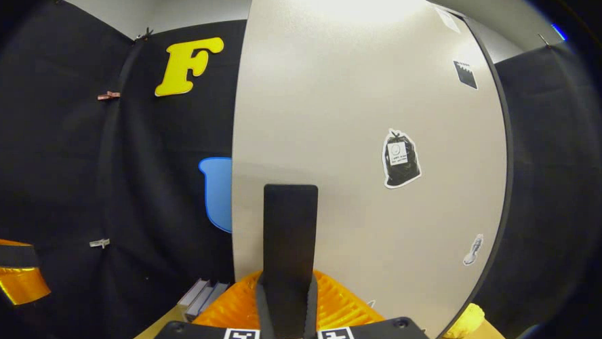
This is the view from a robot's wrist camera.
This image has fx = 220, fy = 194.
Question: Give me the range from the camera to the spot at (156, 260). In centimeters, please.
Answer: It's 61.7cm away.

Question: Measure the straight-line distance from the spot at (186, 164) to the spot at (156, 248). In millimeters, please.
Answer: Somewhere around 388mm.

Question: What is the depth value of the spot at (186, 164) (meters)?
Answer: About 0.642m.

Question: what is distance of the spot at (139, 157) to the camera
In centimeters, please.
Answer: The depth is 61.0cm.

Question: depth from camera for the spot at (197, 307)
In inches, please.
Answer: Around 13.9in.

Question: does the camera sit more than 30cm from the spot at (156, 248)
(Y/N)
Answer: Y

